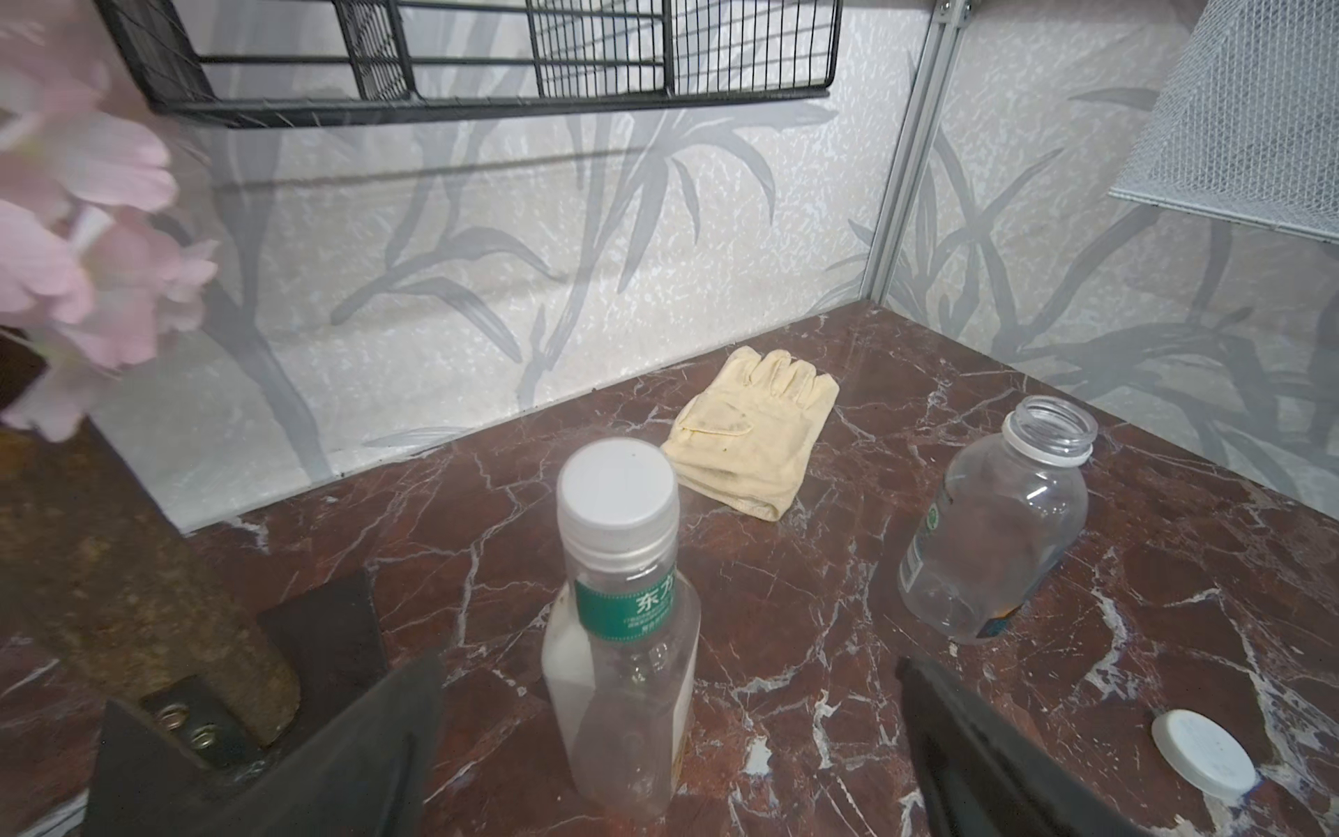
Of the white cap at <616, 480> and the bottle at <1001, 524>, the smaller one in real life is the white cap.
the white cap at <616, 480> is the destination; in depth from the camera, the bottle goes closer
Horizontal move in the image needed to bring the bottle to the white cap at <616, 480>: left.
